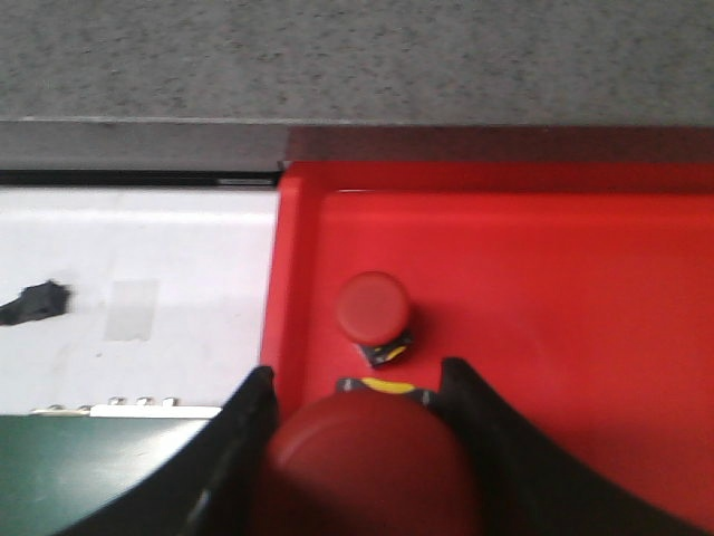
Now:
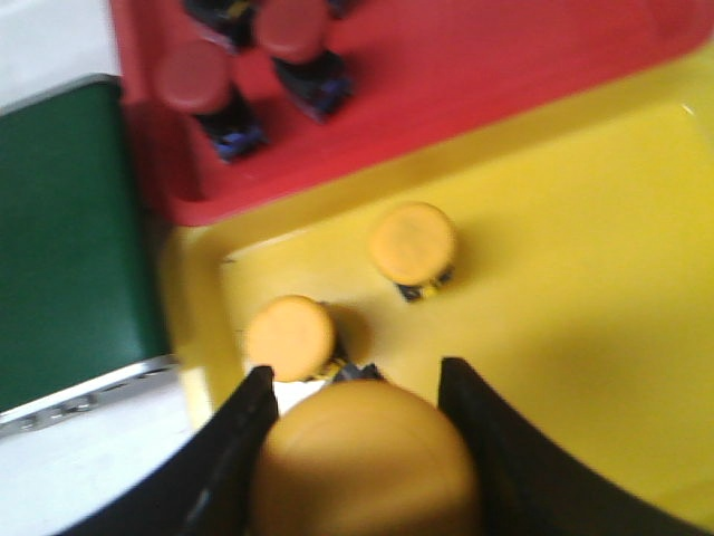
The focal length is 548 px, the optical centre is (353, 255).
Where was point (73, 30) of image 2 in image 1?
[241, 268]
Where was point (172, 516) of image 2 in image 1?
on the gripper
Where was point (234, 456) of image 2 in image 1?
on the gripper
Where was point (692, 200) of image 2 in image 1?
out of view
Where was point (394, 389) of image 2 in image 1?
moved
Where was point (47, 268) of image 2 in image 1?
out of view
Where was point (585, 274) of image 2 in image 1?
out of view
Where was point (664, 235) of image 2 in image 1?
out of view
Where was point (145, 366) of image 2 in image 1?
out of view
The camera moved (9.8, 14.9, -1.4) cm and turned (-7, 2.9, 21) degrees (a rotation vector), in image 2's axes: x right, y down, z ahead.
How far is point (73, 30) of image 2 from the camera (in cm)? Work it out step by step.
Same point in image 1: (241, 268)
Lens distortion: small
Corrected for the turn = (241, 268) rotated by (7, -2.9, -21) degrees = (212, 247)
Disparity in y = 247 - 30 = 217 px
Pixels from centre = 247 - 255 = -8 px
Depth = (focal length * move down - pixels from centre * move ahead) / disparity = (548 * 14.9 - (-8) * (-1.4)) / 217 = (8165.2 - 11.2) / 217 = 8154 / 217 = 37.6 cm
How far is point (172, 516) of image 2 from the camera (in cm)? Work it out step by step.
Same point in image 1: it moves with the camera, so can't triangulate
Depth: about 6.5 cm
